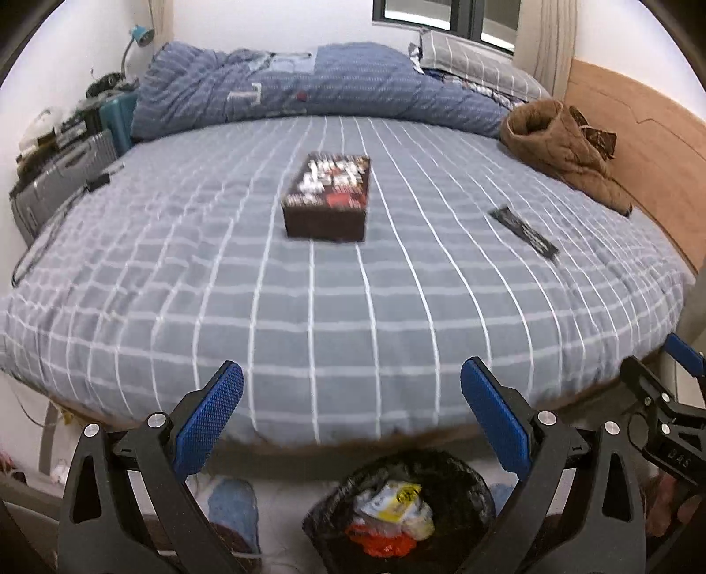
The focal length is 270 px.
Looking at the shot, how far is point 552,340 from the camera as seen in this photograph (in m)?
0.214

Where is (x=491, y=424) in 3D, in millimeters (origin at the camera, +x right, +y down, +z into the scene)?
(50, 48, 78)

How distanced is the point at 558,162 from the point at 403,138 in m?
0.466

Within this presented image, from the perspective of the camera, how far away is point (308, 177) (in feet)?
1.008

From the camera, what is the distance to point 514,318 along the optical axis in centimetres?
22.2

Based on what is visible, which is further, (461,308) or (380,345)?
(461,308)

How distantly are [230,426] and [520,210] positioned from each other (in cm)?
50.8

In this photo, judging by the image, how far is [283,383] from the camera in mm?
190

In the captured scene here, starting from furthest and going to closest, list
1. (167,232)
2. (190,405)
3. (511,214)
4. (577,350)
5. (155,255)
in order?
(511,214) → (167,232) → (155,255) → (577,350) → (190,405)

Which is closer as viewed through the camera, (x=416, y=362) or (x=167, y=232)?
(x=416, y=362)

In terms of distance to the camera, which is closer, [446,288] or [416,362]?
[416,362]

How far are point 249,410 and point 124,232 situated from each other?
320 millimetres

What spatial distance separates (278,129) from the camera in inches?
27.36

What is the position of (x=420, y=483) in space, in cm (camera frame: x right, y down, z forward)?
(13.5, 37.4, 41.7)

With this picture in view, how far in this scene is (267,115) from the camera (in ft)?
2.605

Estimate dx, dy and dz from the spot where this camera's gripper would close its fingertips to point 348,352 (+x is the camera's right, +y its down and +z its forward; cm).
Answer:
(-0.1, 1.2, 7.2)

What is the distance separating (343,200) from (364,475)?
1.273ft

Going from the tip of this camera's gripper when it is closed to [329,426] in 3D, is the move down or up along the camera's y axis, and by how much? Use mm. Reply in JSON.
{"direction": "down", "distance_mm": 69}

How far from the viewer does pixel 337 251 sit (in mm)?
285

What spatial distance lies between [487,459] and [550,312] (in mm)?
550

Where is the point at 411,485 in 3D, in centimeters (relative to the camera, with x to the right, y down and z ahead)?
(12.4, 39.5, 43.5)

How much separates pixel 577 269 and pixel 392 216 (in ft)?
0.953

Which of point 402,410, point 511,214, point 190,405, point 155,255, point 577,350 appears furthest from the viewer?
point 511,214

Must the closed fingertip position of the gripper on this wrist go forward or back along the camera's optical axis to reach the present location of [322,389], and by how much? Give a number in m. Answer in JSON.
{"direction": "forward", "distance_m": 0.061}

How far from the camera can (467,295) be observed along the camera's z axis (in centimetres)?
23.7

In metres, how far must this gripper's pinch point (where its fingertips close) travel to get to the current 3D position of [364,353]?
0.074

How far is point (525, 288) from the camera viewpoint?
0.246 m
